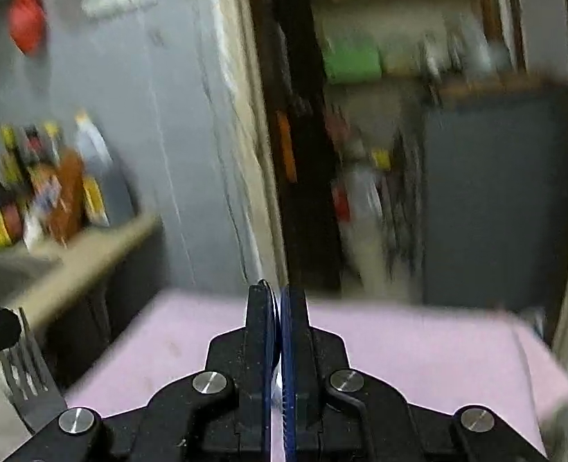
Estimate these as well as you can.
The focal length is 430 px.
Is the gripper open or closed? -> The gripper is closed.
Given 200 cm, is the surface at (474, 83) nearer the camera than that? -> yep
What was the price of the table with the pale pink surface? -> The photo cannot tell its price.
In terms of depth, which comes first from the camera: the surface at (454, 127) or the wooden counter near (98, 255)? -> the wooden counter near (98, 255)
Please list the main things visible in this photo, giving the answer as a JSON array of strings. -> ["black gripper", "pale pink table", "counter", "bottles", "grey wall", "doorway", "fork"]
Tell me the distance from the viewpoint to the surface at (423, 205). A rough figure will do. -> 115 cm
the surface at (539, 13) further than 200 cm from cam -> nope
